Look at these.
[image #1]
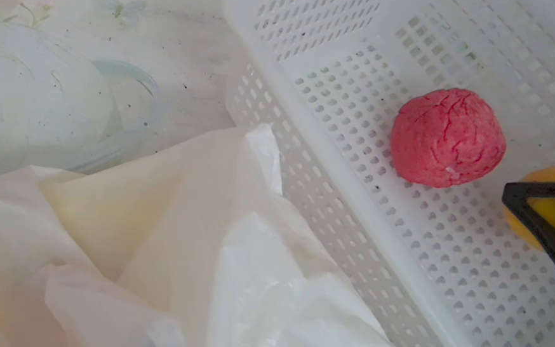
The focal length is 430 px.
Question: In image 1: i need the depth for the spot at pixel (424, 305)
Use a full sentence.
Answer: Relative to the camera, the spot at pixel (424, 305) sits at a depth of 244 millimetres.

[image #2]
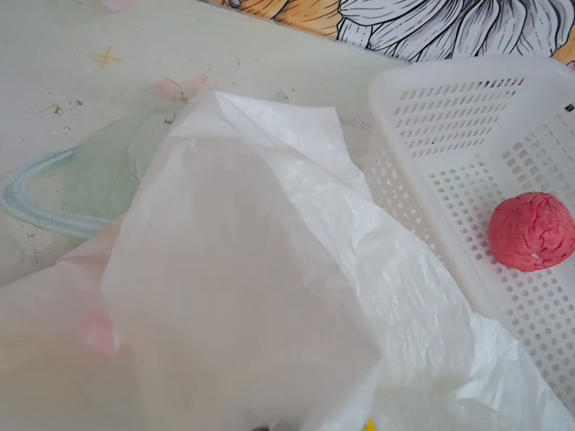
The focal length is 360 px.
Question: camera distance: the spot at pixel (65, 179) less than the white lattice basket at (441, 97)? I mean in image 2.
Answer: Yes.

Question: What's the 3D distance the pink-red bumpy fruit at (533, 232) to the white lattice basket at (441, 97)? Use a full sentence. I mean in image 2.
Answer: The Euclidean distance from the pink-red bumpy fruit at (533, 232) to the white lattice basket at (441, 97) measures 149 millimetres.

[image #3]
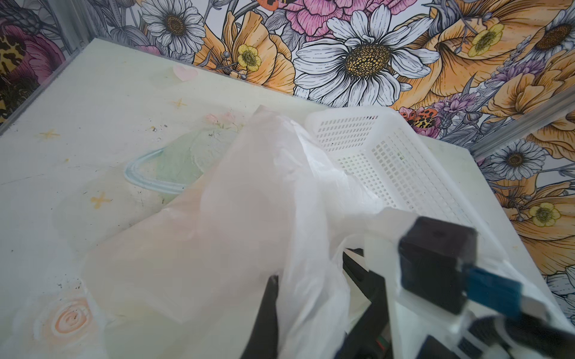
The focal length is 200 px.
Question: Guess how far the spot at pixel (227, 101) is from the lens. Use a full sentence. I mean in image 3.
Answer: Measured from the camera, the spot at pixel (227, 101) is 462 millimetres away.

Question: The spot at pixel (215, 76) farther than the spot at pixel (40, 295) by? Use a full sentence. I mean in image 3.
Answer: The depth of the spot at pixel (215, 76) exceeds that of the spot at pixel (40, 295) by 266 millimetres.

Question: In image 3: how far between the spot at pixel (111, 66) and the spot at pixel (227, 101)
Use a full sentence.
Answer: The distance separating the spot at pixel (111, 66) and the spot at pixel (227, 101) is roughly 235 millimetres.

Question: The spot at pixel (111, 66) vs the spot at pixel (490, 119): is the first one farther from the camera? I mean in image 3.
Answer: No.

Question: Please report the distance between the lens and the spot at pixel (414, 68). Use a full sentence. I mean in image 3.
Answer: Looking through the camera, the spot at pixel (414, 68) is about 510 millimetres away.

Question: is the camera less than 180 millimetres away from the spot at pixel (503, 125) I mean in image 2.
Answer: No.

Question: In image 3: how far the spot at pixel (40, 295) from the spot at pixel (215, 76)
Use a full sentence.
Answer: A string stretched from the spot at pixel (40, 295) to the spot at pixel (215, 76) would measure 451 millimetres.

